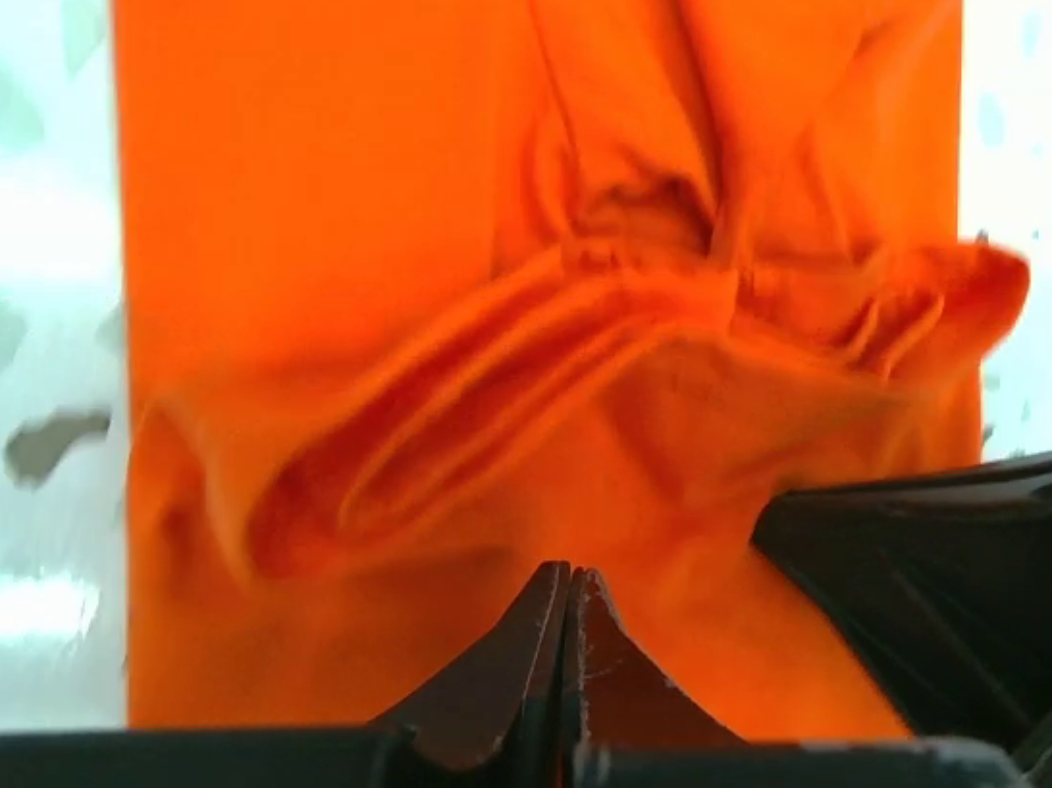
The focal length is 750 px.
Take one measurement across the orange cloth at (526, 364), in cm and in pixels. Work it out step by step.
Actual span ~ 19.9 cm
Edge pixels: (131, 364), (977, 364)
Span in pixels = 977 - 131 = 846 px
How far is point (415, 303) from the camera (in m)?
0.161
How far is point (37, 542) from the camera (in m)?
0.144
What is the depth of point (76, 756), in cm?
3.3
